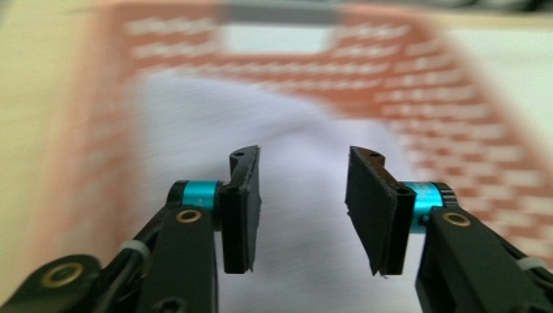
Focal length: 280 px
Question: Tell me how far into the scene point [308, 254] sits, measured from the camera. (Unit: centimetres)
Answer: 18.0

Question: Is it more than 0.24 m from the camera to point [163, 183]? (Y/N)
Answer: N.

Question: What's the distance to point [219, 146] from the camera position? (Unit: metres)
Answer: 0.215

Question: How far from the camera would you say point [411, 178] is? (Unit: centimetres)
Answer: 22.5

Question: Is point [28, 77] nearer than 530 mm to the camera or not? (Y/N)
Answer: Y.

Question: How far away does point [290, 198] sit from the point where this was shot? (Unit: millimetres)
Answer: 200

